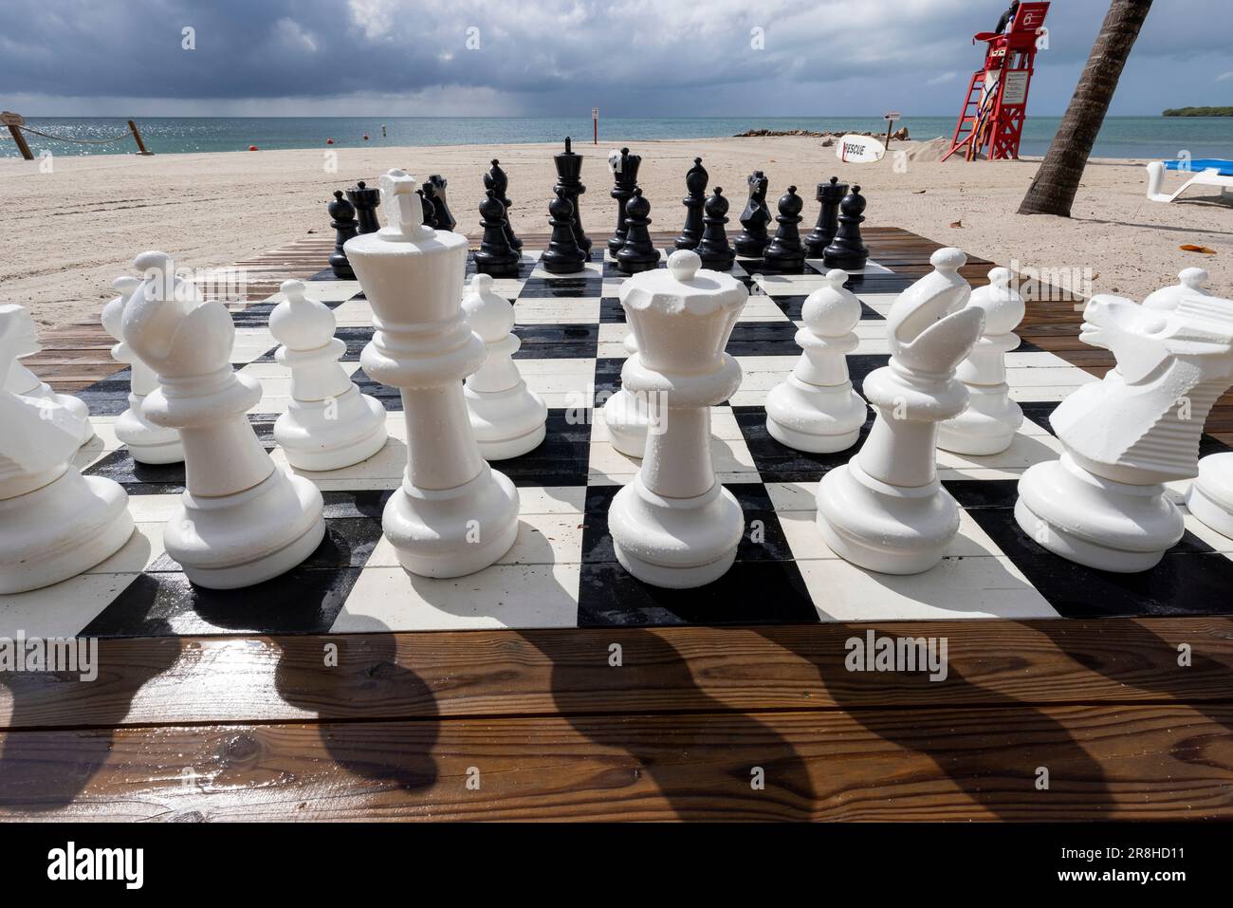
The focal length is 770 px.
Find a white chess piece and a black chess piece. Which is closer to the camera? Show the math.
White chess piece: pixel (431, 385), depth ~ 135.8 cm
Black chess piece: pixel (572, 190), depth ~ 331.0 cm
Comparison: 135.8 < 331.0
Closer to the camera: white chess piece
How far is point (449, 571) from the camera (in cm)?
146.2
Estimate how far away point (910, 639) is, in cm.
132.4
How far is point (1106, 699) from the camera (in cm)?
122.9
